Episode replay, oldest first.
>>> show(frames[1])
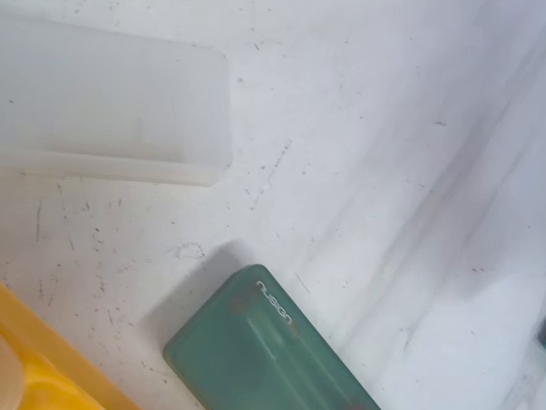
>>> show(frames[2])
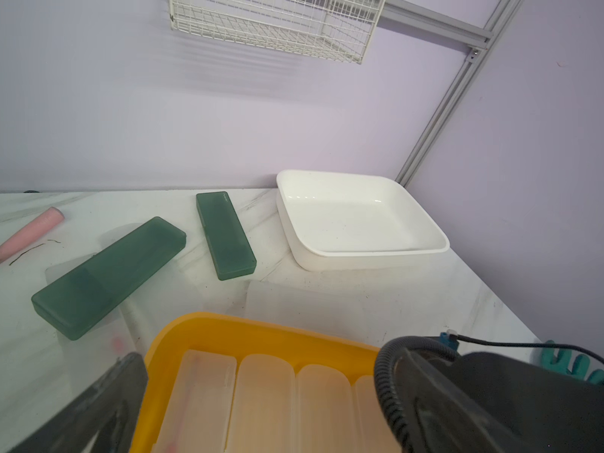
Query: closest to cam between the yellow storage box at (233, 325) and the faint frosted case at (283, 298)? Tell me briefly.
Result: Should be the yellow storage box.
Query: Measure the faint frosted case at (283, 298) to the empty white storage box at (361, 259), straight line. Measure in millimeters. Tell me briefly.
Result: 163 mm or so.
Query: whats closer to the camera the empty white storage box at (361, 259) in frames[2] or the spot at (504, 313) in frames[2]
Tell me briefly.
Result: the empty white storage box at (361, 259) in frames[2]
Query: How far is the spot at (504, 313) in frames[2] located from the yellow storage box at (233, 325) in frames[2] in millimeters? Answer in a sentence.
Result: I get 579 mm.
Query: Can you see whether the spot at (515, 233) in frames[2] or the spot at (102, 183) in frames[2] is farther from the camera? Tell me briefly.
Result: Looks like the spot at (515, 233) in frames[2].
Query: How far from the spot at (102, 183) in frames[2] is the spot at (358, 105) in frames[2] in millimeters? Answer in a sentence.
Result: It comes to 606 mm.
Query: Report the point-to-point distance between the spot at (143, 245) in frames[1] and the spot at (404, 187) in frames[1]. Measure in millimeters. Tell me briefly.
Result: Best guess: 191 mm.
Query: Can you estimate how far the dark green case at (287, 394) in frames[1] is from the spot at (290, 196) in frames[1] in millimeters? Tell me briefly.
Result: Around 113 mm, point to point.
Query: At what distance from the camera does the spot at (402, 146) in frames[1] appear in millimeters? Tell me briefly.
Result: Around 322 mm.
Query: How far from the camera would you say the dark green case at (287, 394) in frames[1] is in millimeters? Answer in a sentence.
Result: The depth is 209 mm.
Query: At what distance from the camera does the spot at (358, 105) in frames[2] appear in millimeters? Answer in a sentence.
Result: The depth is 635 mm.
